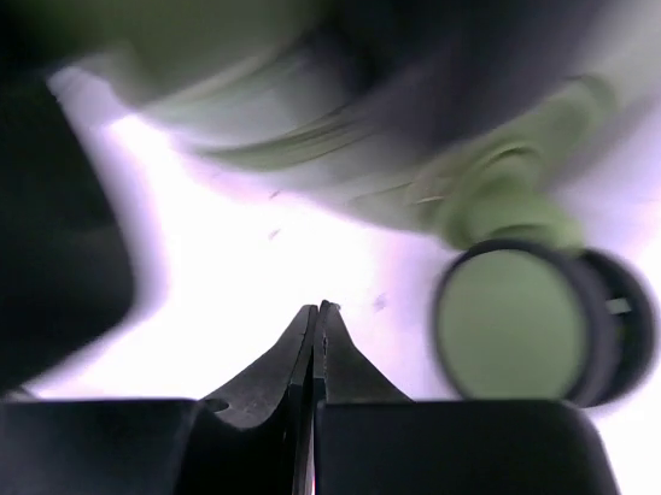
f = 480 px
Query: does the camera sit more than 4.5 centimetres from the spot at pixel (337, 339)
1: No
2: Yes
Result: 2: Yes
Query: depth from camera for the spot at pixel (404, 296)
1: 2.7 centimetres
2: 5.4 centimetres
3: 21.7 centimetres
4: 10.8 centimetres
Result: 3: 21.7 centimetres
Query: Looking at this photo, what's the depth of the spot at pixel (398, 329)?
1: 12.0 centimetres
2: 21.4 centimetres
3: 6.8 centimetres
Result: 2: 21.4 centimetres
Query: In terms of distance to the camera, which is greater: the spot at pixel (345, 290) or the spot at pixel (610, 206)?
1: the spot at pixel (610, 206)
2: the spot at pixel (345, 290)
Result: 2: the spot at pixel (345, 290)
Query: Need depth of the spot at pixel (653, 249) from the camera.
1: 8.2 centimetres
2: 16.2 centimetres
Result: 2: 16.2 centimetres
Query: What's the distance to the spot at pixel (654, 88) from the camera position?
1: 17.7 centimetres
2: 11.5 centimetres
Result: 1: 17.7 centimetres
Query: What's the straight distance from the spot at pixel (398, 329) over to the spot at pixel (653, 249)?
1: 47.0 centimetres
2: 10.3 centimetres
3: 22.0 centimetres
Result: 2: 10.3 centimetres
